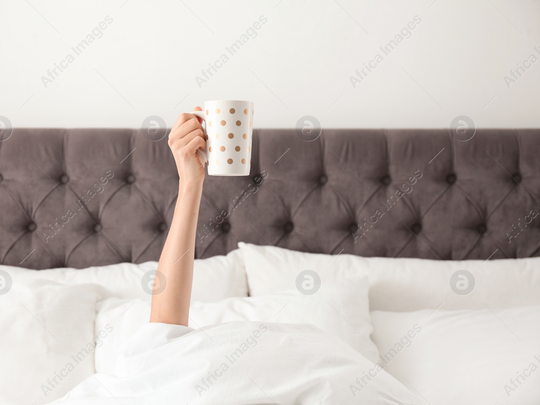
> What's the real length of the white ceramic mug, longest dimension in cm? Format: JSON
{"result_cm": 12.3}
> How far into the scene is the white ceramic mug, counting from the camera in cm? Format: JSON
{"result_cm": 85.2}
